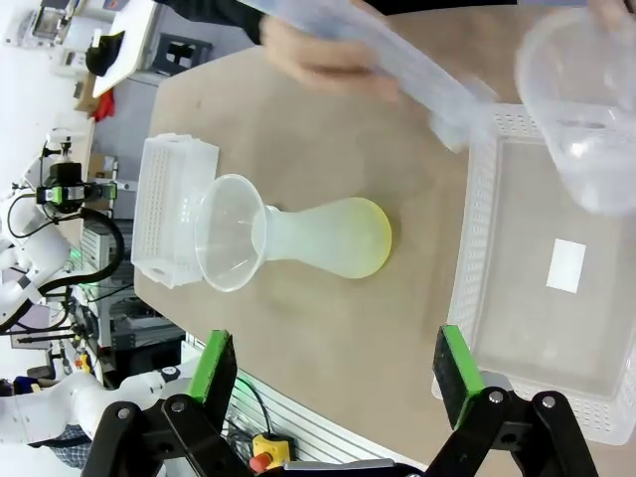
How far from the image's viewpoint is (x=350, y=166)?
47.8cm

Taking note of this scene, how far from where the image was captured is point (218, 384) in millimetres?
110

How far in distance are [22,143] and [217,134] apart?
150.54 inches

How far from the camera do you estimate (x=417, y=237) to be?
1.375 ft

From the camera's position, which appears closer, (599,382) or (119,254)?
(599,382)

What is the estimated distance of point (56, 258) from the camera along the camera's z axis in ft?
1.912

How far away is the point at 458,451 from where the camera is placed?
0.239 feet

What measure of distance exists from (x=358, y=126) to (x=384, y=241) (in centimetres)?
16.6

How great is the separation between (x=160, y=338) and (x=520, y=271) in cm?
211.0

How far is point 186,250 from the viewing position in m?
0.652

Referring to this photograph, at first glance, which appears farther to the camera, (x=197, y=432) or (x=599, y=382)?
(x=599, y=382)

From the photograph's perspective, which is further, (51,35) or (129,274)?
(51,35)

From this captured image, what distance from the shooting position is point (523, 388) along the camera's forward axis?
33.0 centimetres

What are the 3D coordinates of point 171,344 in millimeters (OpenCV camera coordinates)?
(-975, 661, 2157)

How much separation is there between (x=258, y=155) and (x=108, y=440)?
557mm

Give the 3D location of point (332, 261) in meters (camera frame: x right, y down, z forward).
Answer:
(0.013, 0.020, 0.384)

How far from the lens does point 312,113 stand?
52.0 cm
